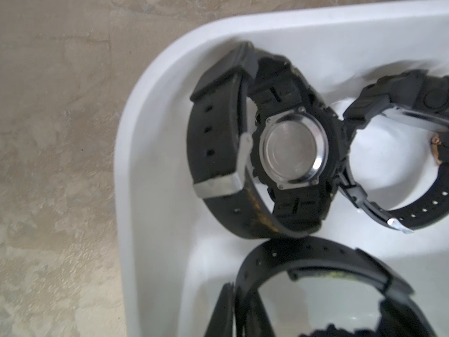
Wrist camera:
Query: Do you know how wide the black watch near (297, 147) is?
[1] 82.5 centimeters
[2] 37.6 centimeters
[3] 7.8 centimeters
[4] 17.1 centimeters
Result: 3
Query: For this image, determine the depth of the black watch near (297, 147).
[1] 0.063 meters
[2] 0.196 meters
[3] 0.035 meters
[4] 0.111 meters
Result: 4
